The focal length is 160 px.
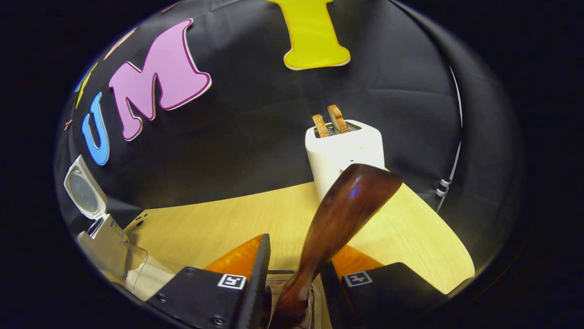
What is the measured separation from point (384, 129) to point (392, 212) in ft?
0.789

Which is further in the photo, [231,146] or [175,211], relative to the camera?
[175,211]

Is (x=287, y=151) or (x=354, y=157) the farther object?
(x=287, y=151)

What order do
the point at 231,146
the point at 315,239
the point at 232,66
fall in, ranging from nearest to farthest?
the point at 315,239, the point at 232,66, the point at 231,146

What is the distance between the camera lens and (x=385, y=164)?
395mm

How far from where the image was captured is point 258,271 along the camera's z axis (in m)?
0.076

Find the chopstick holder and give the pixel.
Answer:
[309,306]

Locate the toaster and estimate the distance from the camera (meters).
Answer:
(345, 156), 0.203 meters

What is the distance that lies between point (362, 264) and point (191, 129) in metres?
0.420

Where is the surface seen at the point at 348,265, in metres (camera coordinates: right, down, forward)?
(0.038, 0.076, 0.080)

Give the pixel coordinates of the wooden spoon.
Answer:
[336,218]

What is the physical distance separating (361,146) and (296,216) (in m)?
0.213

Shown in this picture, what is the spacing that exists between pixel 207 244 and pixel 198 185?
0.227 m

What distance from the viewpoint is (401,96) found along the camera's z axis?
0.947ft

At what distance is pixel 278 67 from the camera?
0.272 metres

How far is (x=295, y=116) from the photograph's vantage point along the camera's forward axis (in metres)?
0.351

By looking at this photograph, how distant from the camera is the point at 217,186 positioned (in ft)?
1.451

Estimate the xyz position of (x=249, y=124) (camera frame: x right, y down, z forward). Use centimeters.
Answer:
(-9.8, -10.4, 34.4)

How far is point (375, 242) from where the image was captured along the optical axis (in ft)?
0.622

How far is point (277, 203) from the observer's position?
0.388 metres
